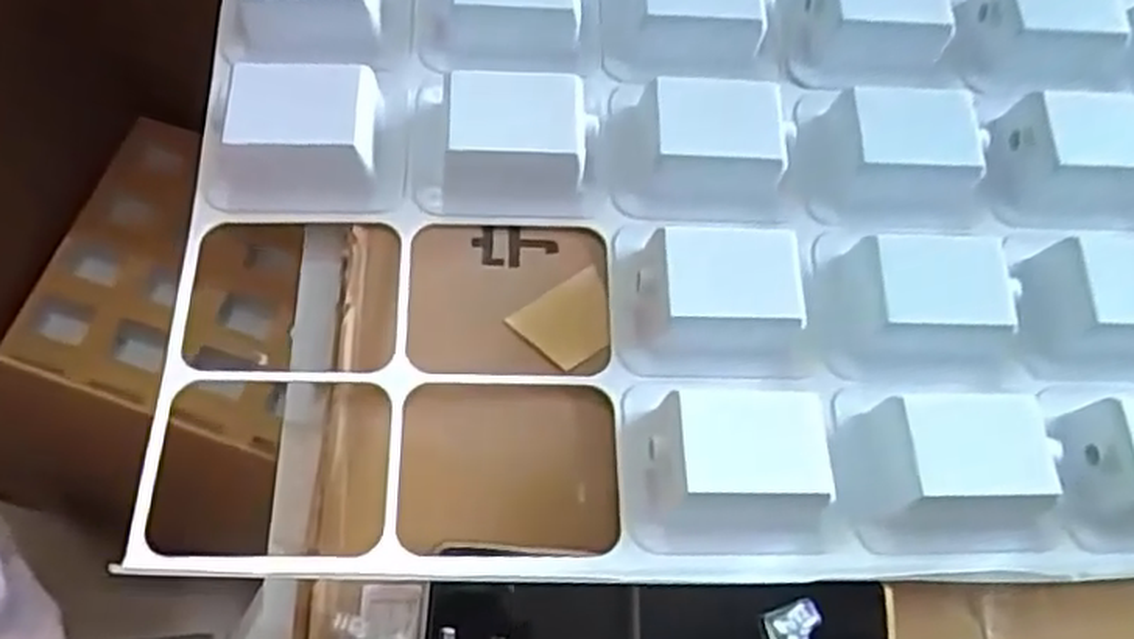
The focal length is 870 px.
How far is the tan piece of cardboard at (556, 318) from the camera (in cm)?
34.6
